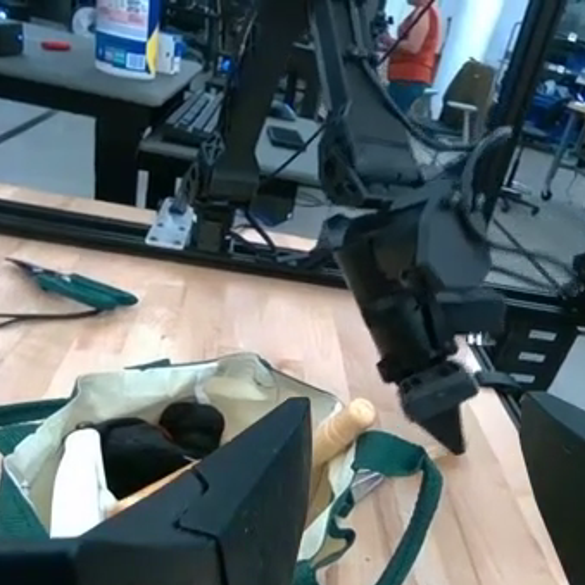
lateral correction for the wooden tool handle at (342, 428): left
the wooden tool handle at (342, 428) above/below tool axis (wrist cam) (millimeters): 104 down
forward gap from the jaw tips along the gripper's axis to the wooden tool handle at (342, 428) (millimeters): 165
